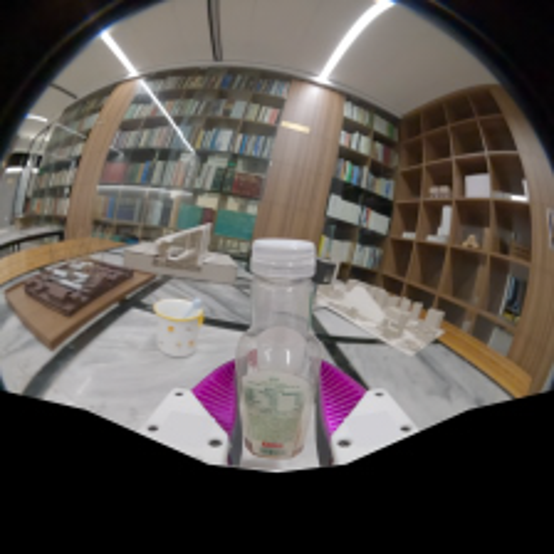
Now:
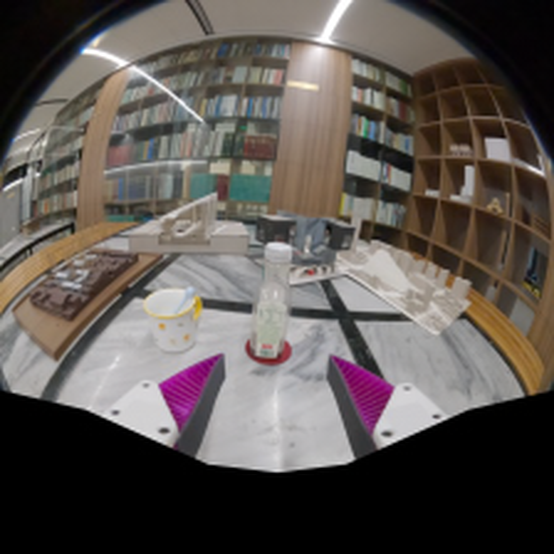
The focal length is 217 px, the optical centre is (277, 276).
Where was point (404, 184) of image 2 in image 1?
[382, 227]
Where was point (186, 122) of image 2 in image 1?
[181, 151]
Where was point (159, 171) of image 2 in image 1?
[150, 197]
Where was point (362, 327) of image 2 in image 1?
[343, 348]
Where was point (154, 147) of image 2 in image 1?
[148, 170]
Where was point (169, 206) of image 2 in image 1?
[155, 233]
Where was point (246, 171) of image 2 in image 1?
[231, 208]
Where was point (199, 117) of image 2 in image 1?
[192, 149]
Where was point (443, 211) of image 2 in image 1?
[419, 252]
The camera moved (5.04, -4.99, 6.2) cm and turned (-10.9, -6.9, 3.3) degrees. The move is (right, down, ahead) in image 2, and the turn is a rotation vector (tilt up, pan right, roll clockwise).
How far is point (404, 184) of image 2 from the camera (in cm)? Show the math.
Same point in image 1: (382, 227)
Lens distortion: too large to triangulate
Depth ≈ 212.0 cm
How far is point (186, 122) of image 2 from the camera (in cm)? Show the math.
Same point in image 1: (181, 151)
Lens distortion: too large to triangulate
Depth ≈ 179.6 cm
